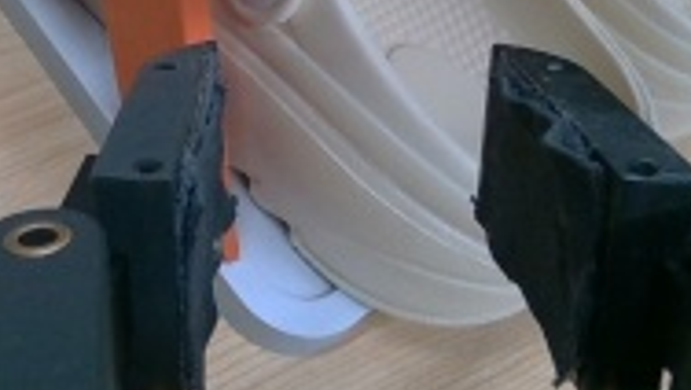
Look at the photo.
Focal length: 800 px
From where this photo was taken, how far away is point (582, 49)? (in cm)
20.8 centimeters.
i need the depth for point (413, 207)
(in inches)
It's roughly 6.9 inches from the lens.
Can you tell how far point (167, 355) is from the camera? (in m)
0.082 meters, roughly.
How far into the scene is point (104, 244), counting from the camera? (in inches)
That's 2.9 inches.
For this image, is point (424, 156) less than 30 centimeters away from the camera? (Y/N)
Y
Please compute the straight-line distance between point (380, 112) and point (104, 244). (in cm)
I get 10.4 centimeters.
